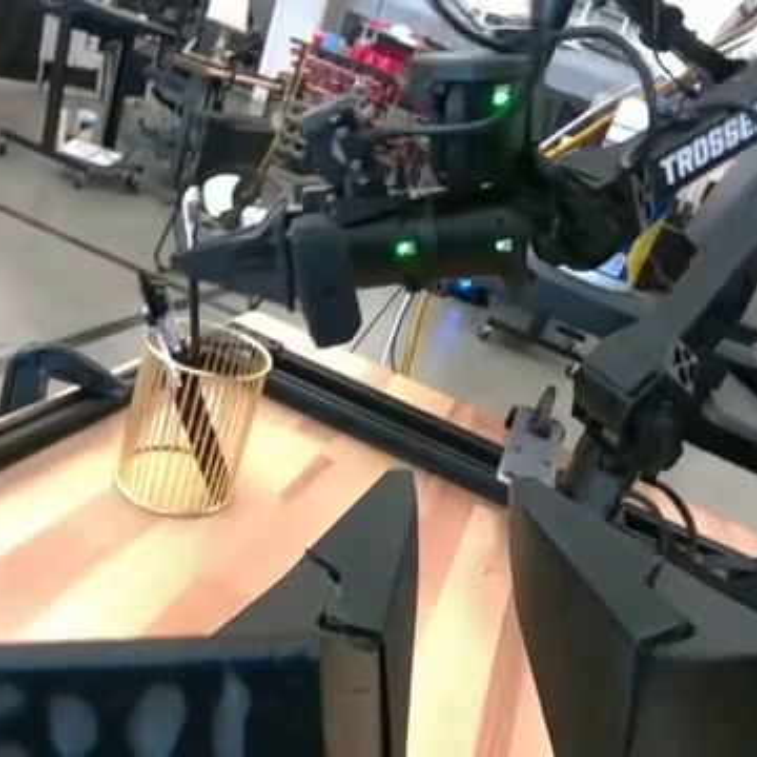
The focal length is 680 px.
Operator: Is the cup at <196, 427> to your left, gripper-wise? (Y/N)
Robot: Y
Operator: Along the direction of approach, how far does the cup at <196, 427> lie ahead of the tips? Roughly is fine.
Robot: Approx. 28 centimeters
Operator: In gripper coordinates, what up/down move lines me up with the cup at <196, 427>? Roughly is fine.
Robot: 11 centimeters down
